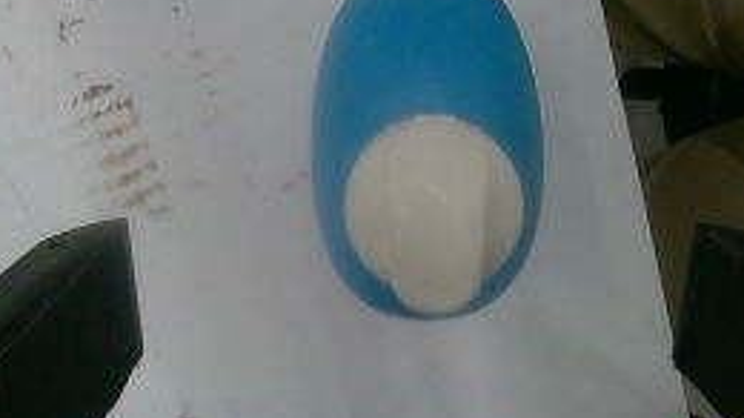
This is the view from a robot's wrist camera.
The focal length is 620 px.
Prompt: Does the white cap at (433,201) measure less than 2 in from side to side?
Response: Yes.

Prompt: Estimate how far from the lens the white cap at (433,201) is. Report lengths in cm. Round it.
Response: Close to 11 cm.

